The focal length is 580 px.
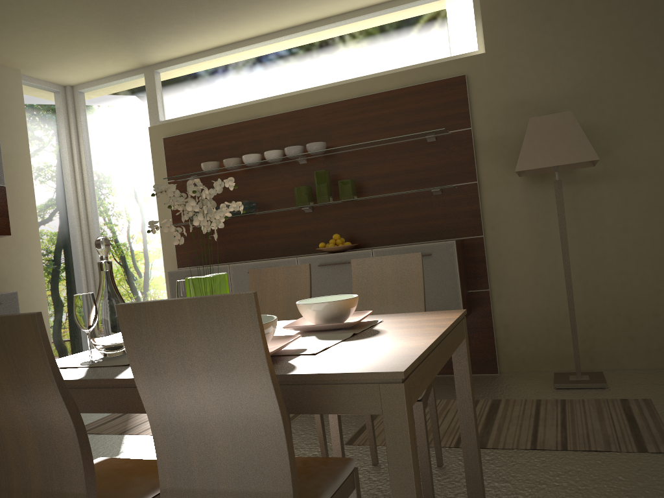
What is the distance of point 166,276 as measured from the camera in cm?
540

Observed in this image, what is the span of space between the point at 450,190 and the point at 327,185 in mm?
947

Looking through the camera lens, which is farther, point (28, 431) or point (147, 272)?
point (147, 272)

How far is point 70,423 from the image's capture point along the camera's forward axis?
4.64ft

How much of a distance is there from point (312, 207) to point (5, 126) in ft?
9.18

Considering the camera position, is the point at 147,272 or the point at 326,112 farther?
the point at 147,272

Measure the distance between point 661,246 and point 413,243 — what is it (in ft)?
5.61

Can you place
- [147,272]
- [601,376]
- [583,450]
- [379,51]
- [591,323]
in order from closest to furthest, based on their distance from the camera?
1. [583,450]
2. [601,376]
3. [591,323]
4. [379,51]
5. [147,272]

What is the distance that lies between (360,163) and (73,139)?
3.10m

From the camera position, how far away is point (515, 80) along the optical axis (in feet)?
13.8

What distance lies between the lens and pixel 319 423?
2.89 meters

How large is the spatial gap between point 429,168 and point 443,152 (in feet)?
0.52

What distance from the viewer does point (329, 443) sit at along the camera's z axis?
10.6 ft

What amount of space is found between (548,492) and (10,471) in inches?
77.0

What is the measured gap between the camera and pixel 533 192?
4.19 m

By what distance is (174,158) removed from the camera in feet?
17.3

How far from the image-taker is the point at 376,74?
15.4 feet

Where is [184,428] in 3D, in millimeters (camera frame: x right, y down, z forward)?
(-352, 429, 1372)

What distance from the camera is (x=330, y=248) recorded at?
437 centimetres

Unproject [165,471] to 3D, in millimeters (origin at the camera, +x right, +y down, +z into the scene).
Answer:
(-408, 545, 1406)

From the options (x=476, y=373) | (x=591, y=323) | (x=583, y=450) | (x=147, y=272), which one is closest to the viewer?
(x=583, y=450)

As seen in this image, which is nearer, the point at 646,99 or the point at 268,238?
the point at 646,99

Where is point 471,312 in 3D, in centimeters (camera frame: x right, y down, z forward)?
(106, 48, 435)
